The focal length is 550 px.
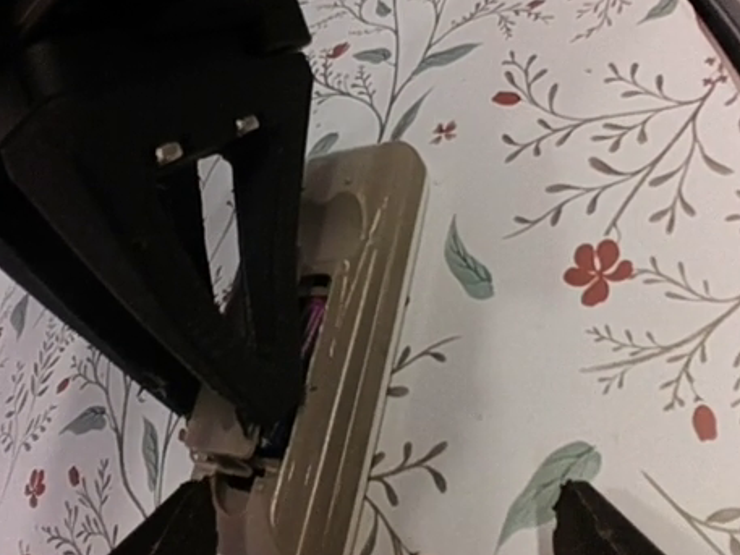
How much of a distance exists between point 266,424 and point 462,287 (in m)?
0.068

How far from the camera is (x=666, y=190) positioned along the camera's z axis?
0.137 meters

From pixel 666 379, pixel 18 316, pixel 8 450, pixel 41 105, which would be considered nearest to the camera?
pixel 41 105

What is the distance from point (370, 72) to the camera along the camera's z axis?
233mm

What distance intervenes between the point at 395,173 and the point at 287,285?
0.204 ft

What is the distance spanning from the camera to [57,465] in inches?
7.67

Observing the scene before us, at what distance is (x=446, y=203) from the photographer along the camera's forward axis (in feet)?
0.565

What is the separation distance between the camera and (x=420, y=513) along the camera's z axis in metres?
0.125

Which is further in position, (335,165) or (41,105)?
(335,165)

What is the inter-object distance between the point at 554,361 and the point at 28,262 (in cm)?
12.2

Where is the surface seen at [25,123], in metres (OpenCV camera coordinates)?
(-0.054, -0.023, 0.073)

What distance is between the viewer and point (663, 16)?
0.555 ft

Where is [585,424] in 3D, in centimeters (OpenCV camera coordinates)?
(4.9, 3.4, 11.8)

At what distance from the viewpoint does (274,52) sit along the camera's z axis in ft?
0.357

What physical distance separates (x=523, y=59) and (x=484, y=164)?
0.175 feet

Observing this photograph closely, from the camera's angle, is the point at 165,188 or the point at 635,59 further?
the point at 635,59

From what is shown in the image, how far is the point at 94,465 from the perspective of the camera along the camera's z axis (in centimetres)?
18.4

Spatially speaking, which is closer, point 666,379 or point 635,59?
point 666,379

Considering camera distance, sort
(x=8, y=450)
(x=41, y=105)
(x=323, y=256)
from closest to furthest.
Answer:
(x=41, y=105), (x=323, y=256), (x=8, y=450)

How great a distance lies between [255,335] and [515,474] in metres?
0.067

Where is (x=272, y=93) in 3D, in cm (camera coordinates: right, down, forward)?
(-2.1, -3.8, 11.0)

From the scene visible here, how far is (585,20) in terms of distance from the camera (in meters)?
0.188

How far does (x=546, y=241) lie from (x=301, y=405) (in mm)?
78
